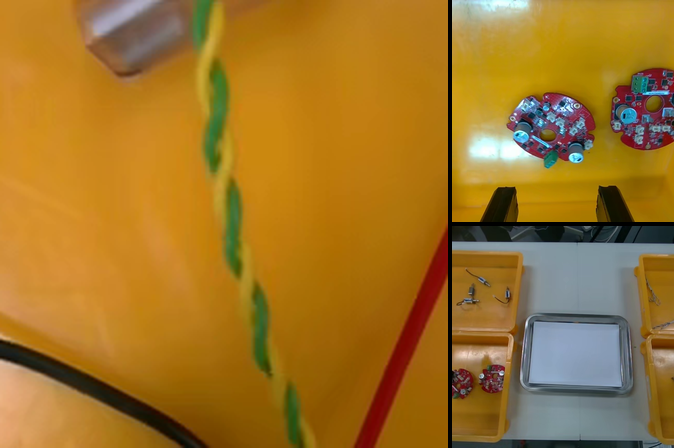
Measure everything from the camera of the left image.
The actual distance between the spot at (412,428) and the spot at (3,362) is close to 4.2 centimeters.
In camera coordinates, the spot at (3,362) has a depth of 8.3 centimeters.
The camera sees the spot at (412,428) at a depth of 8.0 centimeters.
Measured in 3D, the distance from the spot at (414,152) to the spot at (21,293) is 3.9 centimeters.
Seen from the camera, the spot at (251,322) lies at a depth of 7.6 centimeters.
